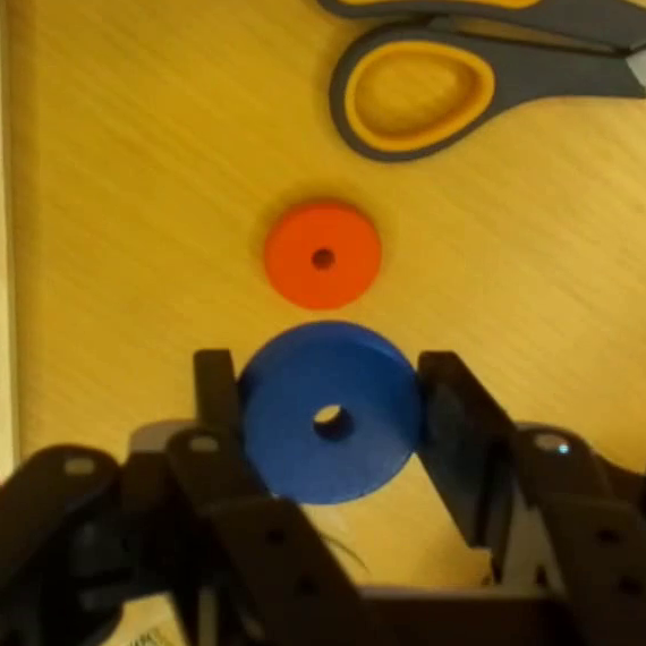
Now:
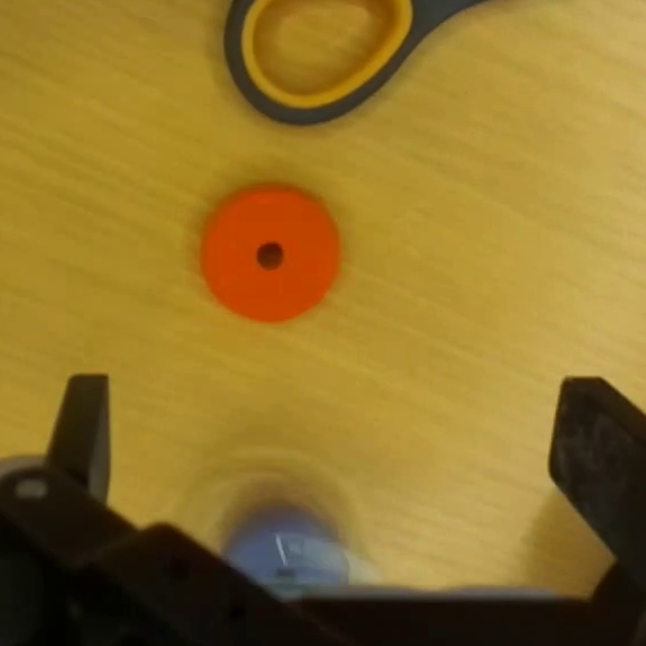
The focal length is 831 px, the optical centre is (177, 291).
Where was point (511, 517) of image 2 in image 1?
hidden
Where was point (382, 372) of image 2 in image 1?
hidden
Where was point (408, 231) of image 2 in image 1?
[437, 261]
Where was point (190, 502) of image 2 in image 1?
hidden
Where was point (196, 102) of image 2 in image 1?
[293, 119]
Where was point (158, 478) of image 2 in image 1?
[181, 408]
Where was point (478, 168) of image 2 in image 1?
[508, 224]
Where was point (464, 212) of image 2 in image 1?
[486, 256]
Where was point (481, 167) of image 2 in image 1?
[510, 223]
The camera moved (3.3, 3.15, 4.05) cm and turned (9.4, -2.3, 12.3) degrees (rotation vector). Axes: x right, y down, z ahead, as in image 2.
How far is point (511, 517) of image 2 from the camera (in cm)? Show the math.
In image 1: hidden, so can't triangulate
Estimated depth: about 25.2 cm
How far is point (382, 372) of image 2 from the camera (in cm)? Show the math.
In image 1: hidden, so can't triangulate
Estimated depth: about 23.9 cm
